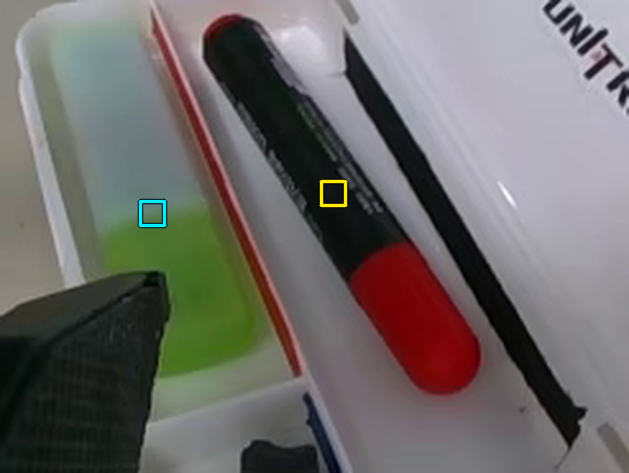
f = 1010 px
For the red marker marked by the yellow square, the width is 0.7 inches.
